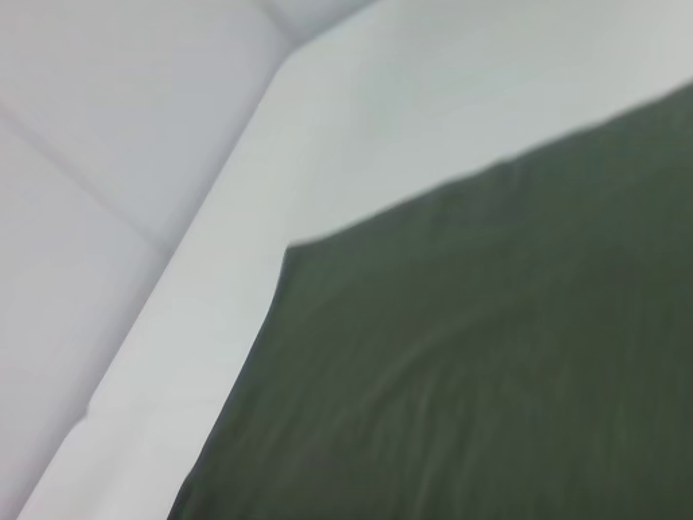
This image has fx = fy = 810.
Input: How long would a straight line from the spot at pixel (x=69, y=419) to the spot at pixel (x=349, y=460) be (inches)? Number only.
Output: 20.4
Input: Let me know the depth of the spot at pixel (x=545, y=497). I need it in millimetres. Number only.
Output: 403
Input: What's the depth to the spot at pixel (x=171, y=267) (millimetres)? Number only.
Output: 1008
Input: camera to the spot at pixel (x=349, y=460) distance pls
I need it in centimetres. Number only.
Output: 52.8
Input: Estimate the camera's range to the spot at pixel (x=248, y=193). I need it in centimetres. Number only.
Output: 98.2
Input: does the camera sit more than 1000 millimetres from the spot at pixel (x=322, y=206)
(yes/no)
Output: no
